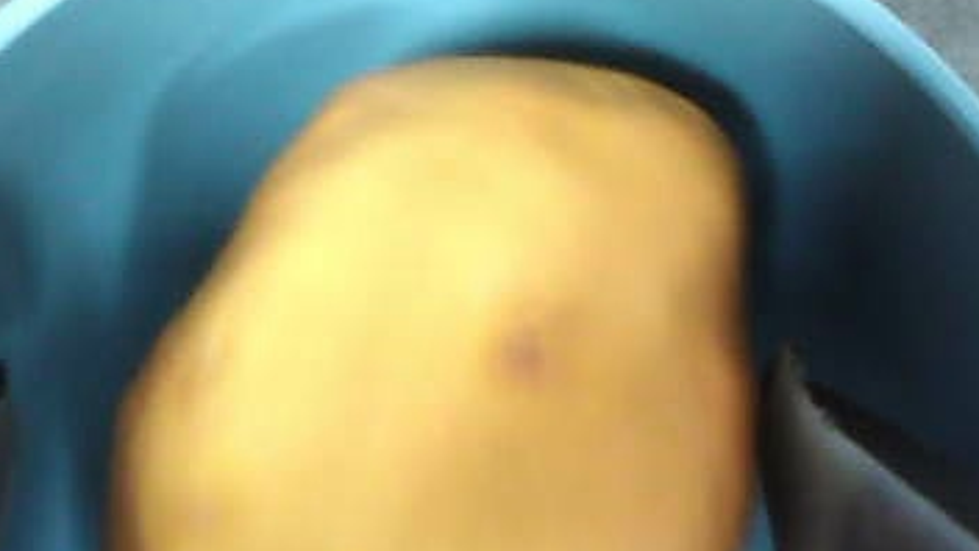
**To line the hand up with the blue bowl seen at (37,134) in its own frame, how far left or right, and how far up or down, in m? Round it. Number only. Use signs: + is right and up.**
(-0.04, 0.03)

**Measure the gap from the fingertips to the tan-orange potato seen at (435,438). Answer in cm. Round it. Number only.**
3

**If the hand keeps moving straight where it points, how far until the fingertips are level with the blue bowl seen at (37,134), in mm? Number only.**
6

